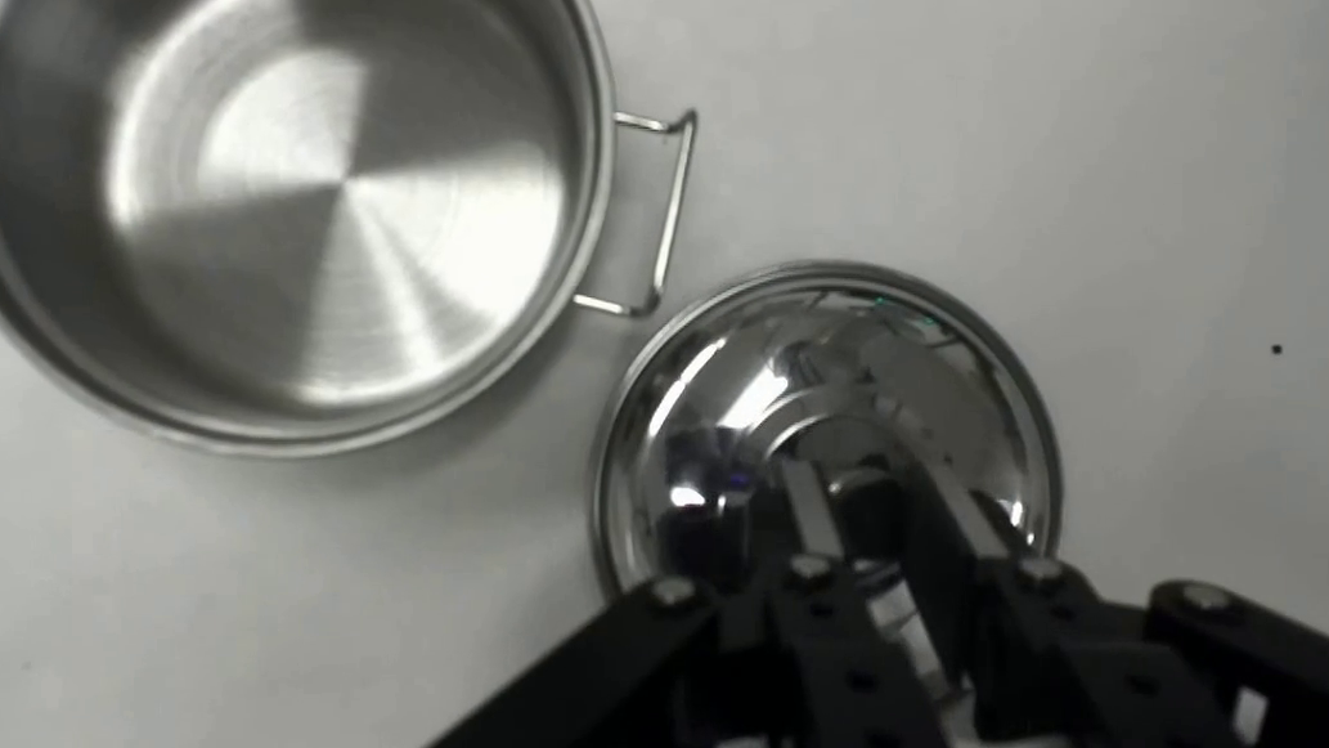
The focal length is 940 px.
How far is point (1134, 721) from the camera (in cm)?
9.3
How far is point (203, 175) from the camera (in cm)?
17.6
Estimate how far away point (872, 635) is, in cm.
11.0
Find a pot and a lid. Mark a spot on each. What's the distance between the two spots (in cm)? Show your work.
Pot: at (269, 157), depth ≈ 17.7 cm
Lid: at (829, 366), depth ≈ 18.3 cm
Difference across the image ≈ 11.3 cm
Depth difference = 18.3 − 17.7 = 0.6 cm
Distance = √(difference across the image² + depth difference²) = √(11.3² + 0.6²) = 11.3 cm
